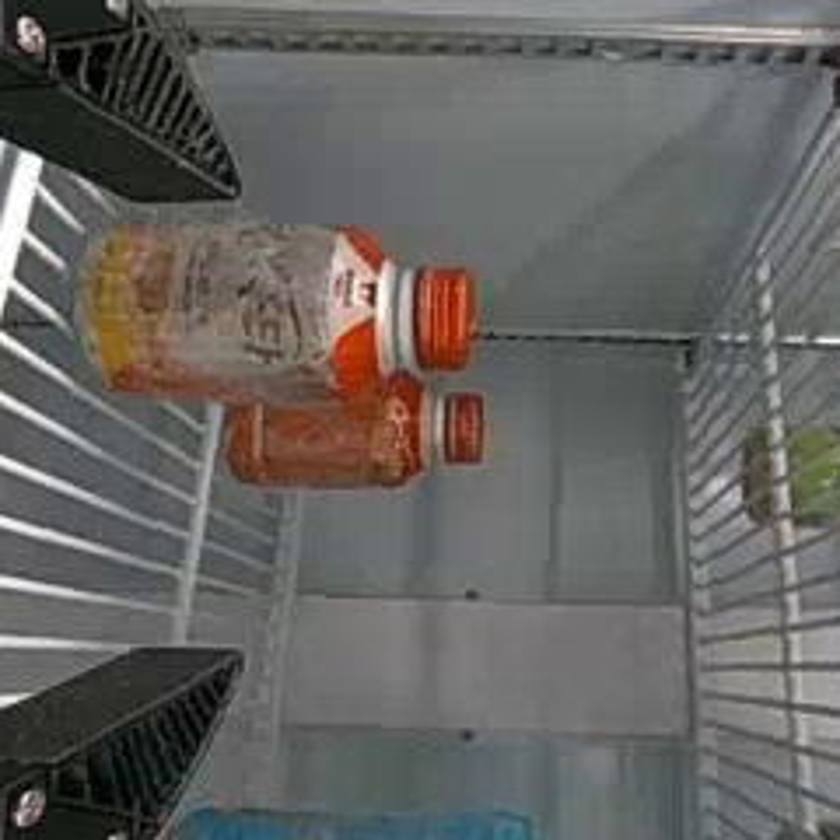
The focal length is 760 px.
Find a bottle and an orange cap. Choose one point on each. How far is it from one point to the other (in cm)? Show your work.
Bottle: at (236, 309), depth ≈ 24.7 cm
Orange cap: at (449, 285), depth ≈ 26.8 cm
Difference in the image plane ≈ 6.9 cm
Depth difference = 26.8 - 24.7 = 2.1 cm
Total distance = sqrt(difference in the image plane^2 + depth difference^2) = sqrt(6.9^2 + 2.1^2) = 7.2 cm
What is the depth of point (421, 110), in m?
0.336
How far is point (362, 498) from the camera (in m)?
0.552
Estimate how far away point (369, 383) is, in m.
0.269
